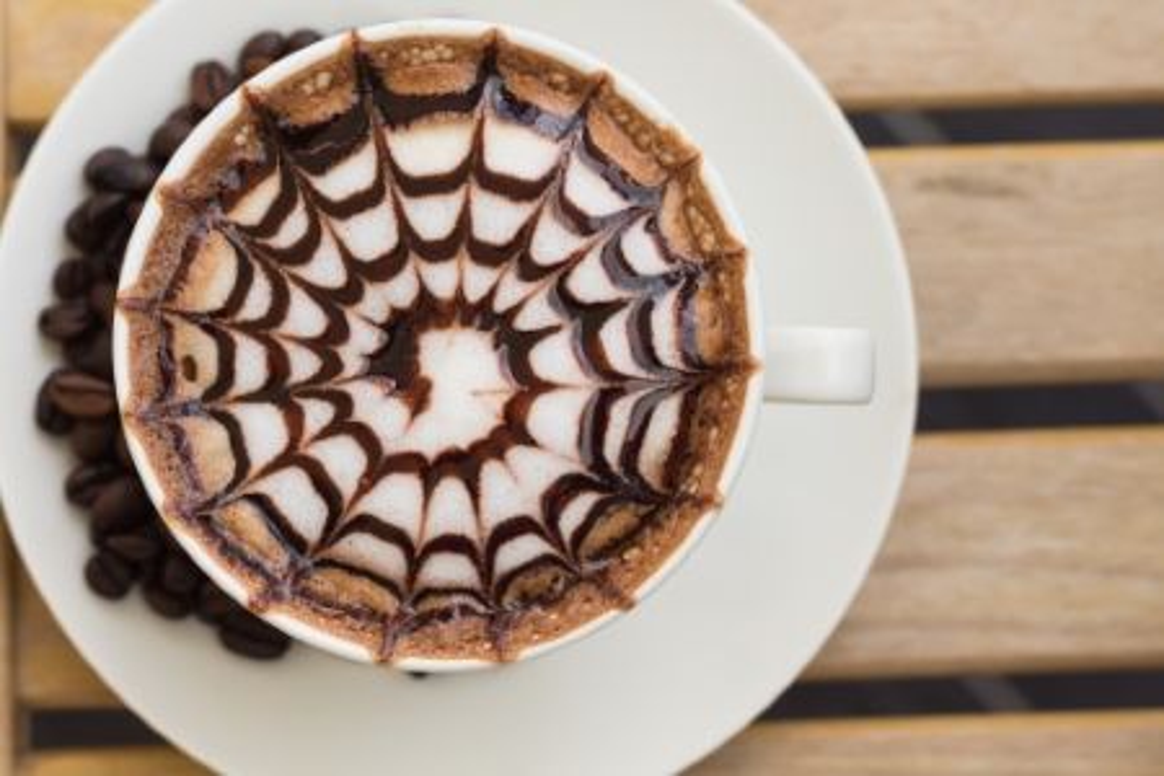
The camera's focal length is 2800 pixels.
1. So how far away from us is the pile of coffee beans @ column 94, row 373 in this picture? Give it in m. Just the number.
0.450
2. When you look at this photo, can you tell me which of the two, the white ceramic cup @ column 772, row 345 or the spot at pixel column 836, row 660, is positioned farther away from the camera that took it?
spot at pixel column 836, row 660
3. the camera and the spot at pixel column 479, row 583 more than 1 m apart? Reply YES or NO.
NO.
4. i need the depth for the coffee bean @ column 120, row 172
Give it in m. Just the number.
0.442
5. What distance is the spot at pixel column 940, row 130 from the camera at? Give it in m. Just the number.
0.561
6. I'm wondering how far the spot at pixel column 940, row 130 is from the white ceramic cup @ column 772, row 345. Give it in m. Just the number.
0.158
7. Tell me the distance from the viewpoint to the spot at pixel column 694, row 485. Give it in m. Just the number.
0.421
